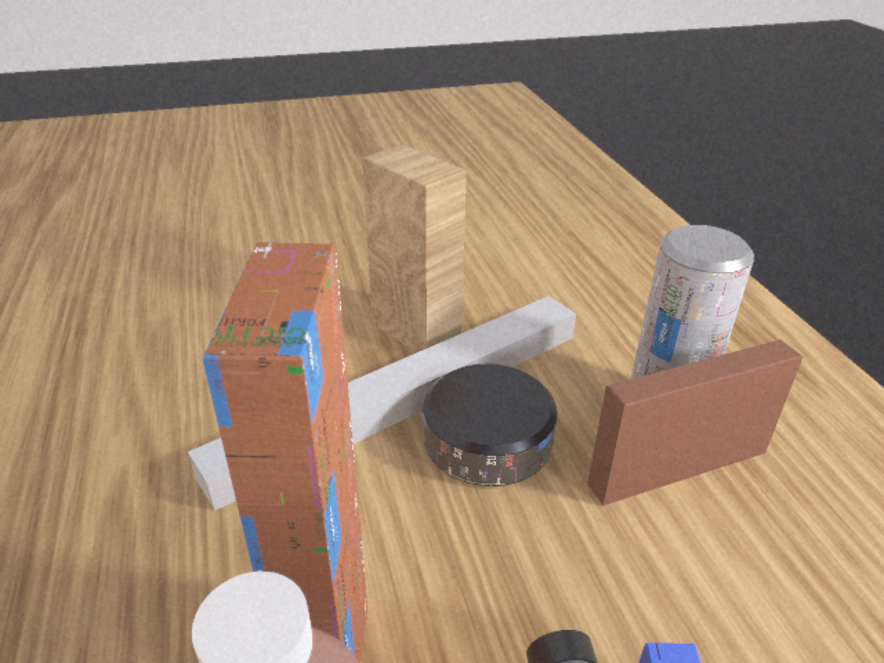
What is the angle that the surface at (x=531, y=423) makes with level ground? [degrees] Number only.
0
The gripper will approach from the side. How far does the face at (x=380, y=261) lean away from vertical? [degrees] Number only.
0
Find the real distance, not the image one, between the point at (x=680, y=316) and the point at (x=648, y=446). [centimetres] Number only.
7.9
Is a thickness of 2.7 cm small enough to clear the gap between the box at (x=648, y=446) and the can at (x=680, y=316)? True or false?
False.
